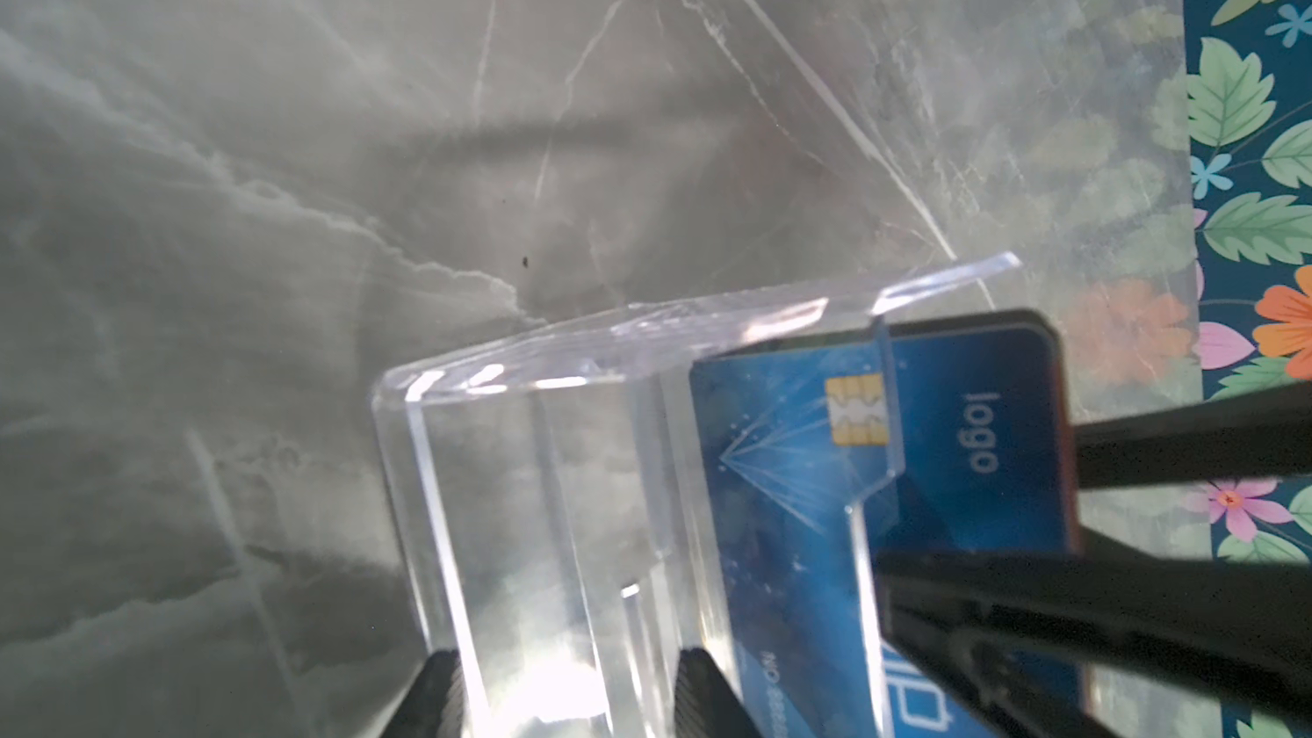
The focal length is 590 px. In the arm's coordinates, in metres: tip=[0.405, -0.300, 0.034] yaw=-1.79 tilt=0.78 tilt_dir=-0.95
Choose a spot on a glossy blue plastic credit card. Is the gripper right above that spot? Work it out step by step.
Glossy blue plastic credit card: at (974, 444)
Where the gripper would land: (572, 685)
Gap right in the picture ≈ 0.042 m
Gap up in the picture ≈ 0.036 m
Picture right, in the arm's axes = (cos(yaw), sin(yaw)) = (cos(-1.79), sin(-1.79)) = (-0.217, -0.976)
Picture up, in the arm's axes = (-sin(yaw), cos(yaw)) = (0.976, -0.217)
Move = gap right · picture right + gap up · picture up = 0.042 · (-0.217, -0.976) + 0.036 · (0.976, -0.217) = (0.026, -0.049) m
Goal = tip + move = (0.405, -0.300) + (0.026, -0.049) = (0.431, -0.349) m
Length of the move = √(0.026² + (-0.049)²) = 0.055 m
Lined up (within 0.02 m)? 0.055 ≥ 0.02, so no
